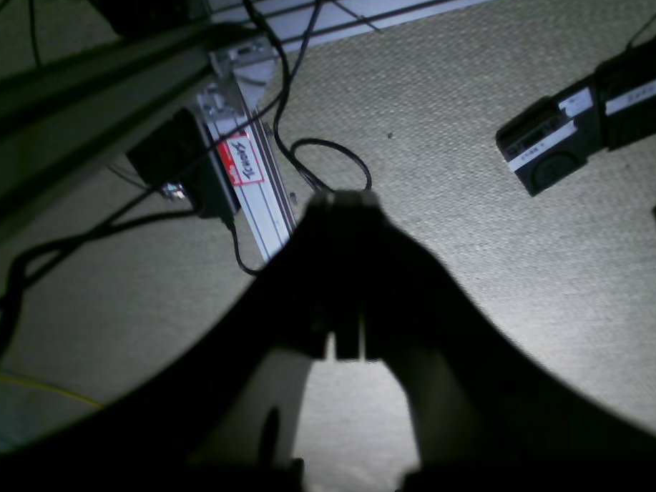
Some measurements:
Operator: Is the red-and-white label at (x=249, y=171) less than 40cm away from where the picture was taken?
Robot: No.
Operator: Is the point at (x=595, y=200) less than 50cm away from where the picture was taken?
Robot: No.
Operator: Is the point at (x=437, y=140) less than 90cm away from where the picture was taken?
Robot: Yes.
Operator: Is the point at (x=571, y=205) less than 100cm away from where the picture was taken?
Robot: Yes.
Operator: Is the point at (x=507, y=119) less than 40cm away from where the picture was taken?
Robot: No.
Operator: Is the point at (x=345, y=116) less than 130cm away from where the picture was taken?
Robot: Yes.
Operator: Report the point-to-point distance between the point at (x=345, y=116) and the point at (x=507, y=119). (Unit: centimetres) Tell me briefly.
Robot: Approximately 25.1cm.
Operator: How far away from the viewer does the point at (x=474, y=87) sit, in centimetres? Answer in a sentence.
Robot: That's 57.0cm.
